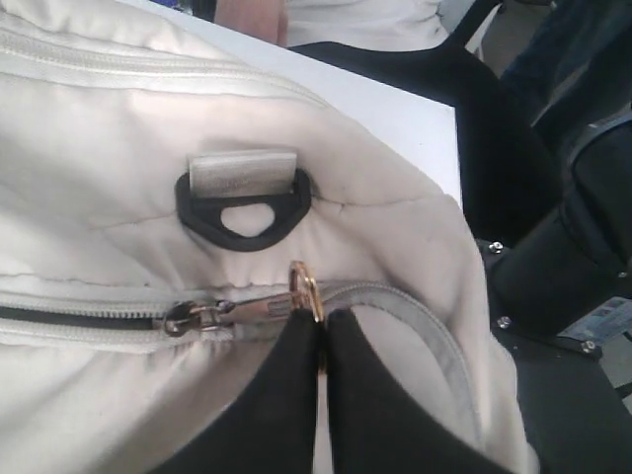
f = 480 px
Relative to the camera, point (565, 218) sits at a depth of 33.2 centimeters.
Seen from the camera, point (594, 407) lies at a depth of 35.2 centimeters.
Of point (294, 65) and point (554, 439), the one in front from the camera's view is point (554, 439).
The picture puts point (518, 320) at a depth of 37.0 centimeters.
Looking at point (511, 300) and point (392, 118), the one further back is point (392, 118).
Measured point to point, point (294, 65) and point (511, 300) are 33.3 centimeters apart.
